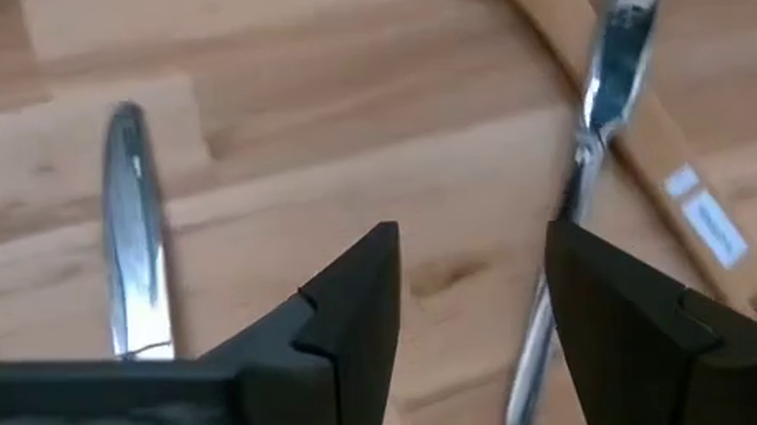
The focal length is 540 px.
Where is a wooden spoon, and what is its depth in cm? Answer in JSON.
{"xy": [553, 15], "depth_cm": 20.3}
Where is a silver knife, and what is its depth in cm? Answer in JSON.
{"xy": [135, 231], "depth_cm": 19.2}
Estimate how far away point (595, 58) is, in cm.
20.4
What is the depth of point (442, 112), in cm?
20.4
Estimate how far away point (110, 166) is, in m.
0.193
